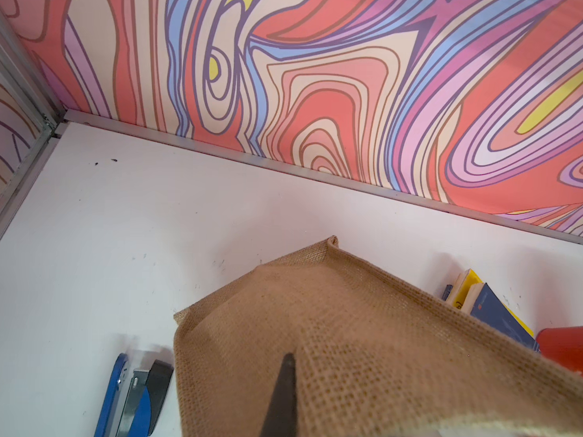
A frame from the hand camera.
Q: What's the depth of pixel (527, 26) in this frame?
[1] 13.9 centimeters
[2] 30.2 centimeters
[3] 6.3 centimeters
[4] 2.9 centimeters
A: 2
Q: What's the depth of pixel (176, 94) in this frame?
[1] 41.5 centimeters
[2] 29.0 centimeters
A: 1
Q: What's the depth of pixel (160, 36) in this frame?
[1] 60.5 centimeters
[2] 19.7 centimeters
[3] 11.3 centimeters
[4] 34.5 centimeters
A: 4
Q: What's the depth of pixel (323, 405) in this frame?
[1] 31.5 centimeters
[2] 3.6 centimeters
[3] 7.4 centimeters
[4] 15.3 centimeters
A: 3
